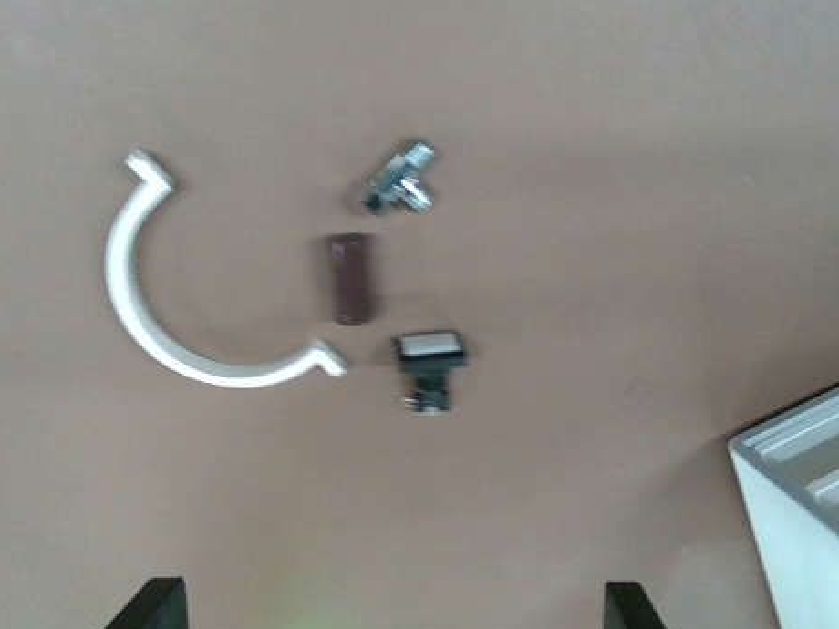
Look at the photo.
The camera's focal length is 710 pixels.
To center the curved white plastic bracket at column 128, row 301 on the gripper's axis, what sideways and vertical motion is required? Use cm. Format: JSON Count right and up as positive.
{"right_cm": -20.1, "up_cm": 7.0}
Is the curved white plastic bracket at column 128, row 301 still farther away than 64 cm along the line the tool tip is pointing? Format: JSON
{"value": false}
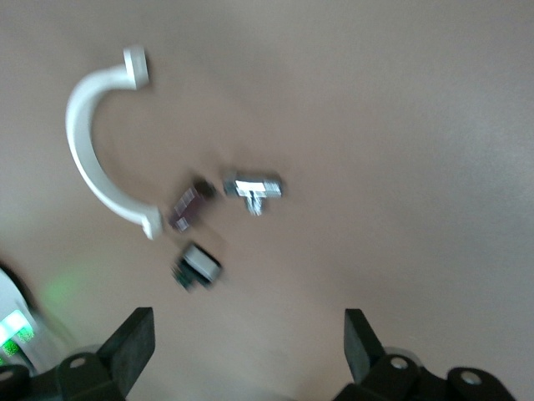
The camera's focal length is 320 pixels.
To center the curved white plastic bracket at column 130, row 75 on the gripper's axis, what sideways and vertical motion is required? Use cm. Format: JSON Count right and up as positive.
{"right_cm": -11.9, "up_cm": 16.9}
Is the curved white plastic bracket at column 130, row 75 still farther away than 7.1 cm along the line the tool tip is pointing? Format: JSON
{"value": true}
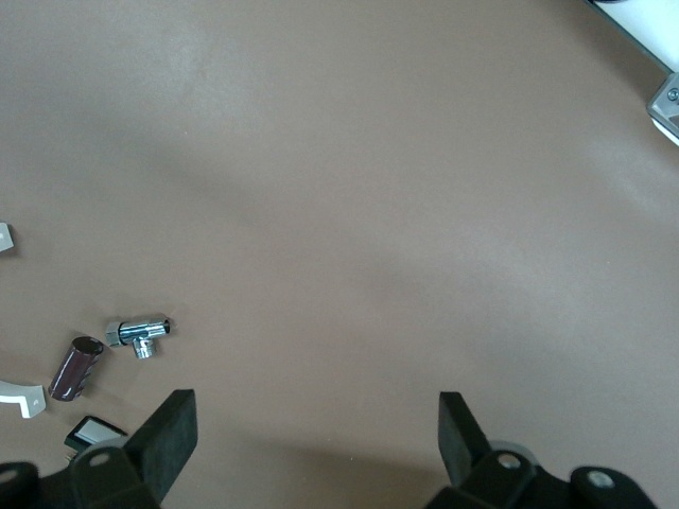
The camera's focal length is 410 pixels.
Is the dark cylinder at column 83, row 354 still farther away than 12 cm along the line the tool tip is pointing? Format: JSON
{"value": true}
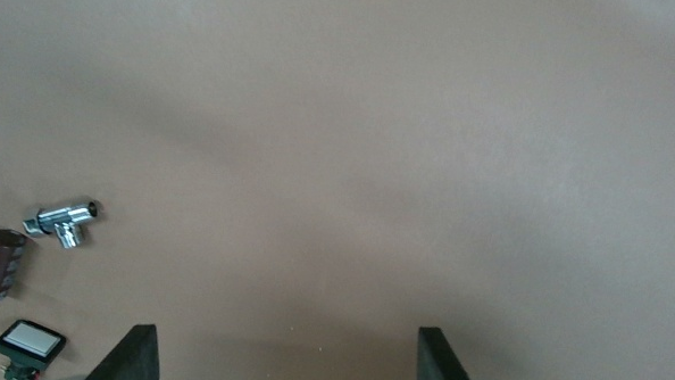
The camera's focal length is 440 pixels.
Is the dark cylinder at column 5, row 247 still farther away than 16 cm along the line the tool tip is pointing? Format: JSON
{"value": true}
